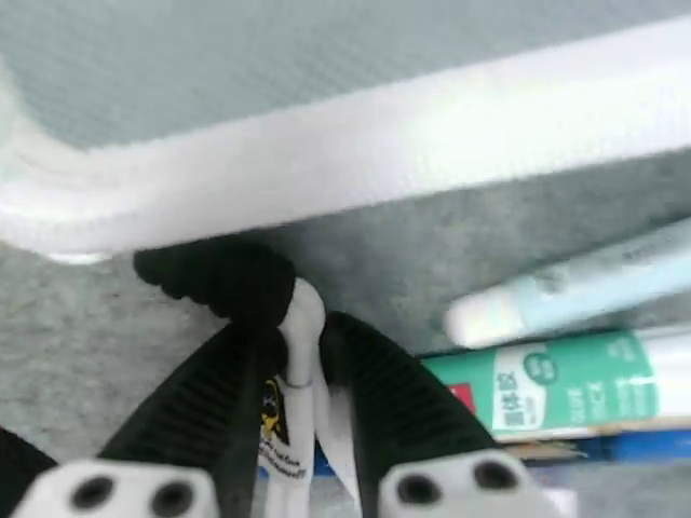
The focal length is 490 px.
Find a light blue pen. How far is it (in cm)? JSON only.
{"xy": [572, 287], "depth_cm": 9.9}
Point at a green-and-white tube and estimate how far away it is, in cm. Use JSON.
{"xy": [550, 389], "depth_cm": 11.8}
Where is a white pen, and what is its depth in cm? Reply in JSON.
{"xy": [294, 377], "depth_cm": 12.0}
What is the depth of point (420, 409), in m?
0.092
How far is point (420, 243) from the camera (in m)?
0.104
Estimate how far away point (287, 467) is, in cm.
13.1
